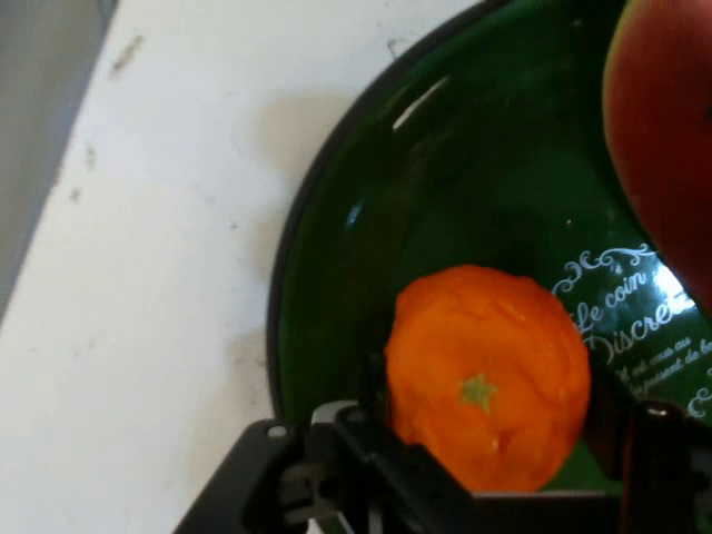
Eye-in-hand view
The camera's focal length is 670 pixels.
Q1. Please verify whether the lens is less than 50 cm from point [60, 297].
A1. yes

Q2. What distance is point [382, 175] from the camera at? Answer in centimetres.
A2. 22.2 cm

Q3. Quick check: how far is point [662, 257] from point [97, 457]? Answer in centimetres.
A3. 22.4 cm

Q4. Report the depth value at point [313, 107]. Answer in centimetres.
A4. 23.9 cm

Q5. Which is farther out, point [662, 257] or point [116, 329]?
A5. point [116, 329]

